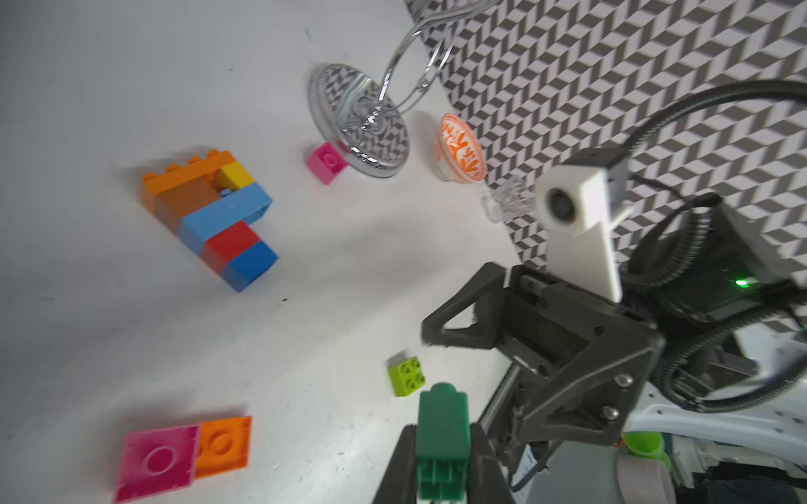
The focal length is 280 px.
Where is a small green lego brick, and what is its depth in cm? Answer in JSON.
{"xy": [407, 376], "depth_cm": 31.6}
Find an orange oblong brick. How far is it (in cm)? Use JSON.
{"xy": [225, 434], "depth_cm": 19.7}
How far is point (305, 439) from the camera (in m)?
0.242
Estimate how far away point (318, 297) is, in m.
0.287
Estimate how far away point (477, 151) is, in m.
0.528
